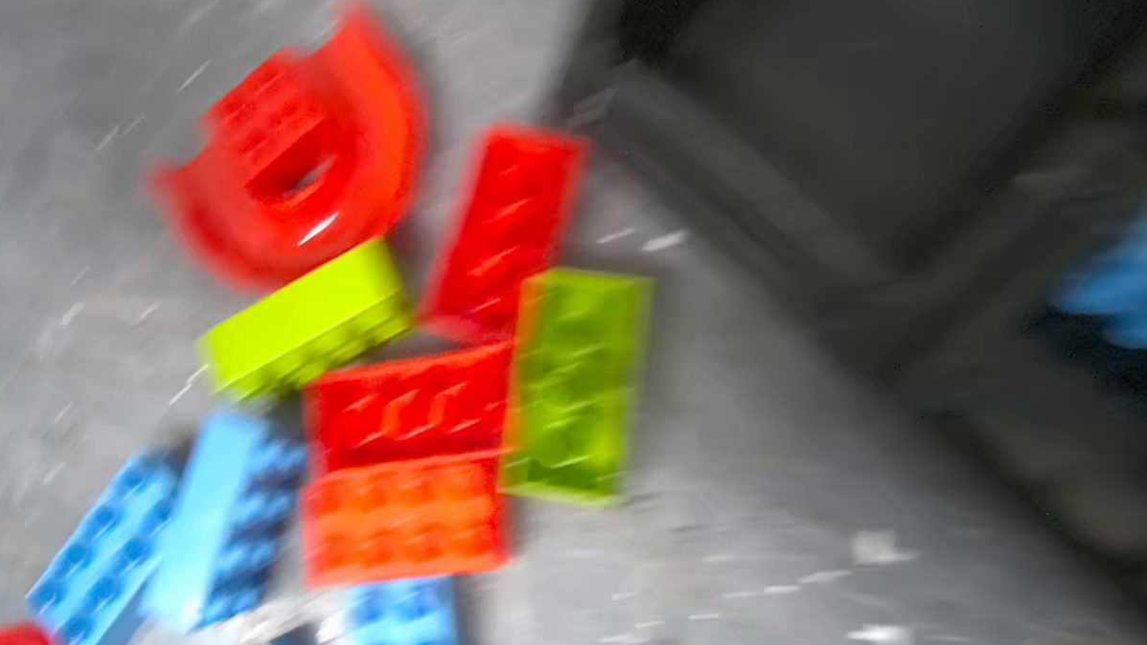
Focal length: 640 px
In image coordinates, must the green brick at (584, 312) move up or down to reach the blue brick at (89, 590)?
down

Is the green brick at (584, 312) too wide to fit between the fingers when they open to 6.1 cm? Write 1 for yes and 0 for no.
0

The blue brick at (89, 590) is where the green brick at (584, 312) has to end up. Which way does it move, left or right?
left

